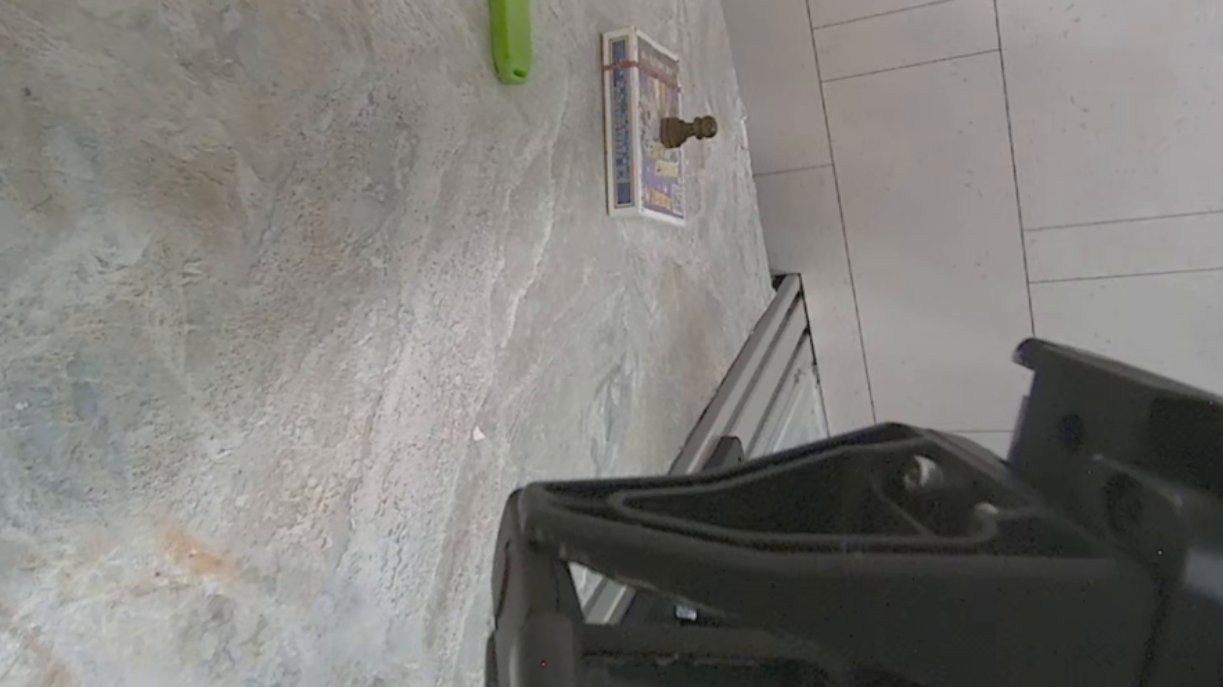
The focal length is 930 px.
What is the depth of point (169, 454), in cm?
22.6
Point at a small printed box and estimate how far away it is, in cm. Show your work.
Pixel: (639, 67)
Edges: (638, 31), (646, 217)
Size in the image = sqrt((646 - 638)**2 + (217 - 31)**2) = 186 px
Physical size ~ 8.7 cm
Distance = focal length * physical size / size in the image = 930 * 8.7 / 186 = 43.5 cm
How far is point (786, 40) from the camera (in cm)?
68.3
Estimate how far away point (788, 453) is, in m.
0.169
